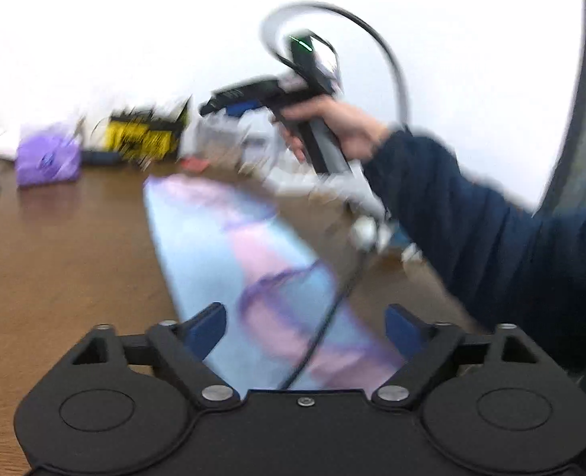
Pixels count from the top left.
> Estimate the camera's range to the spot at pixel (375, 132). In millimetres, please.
330
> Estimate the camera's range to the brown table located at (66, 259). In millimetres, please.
269
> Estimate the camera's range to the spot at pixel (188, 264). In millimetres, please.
340
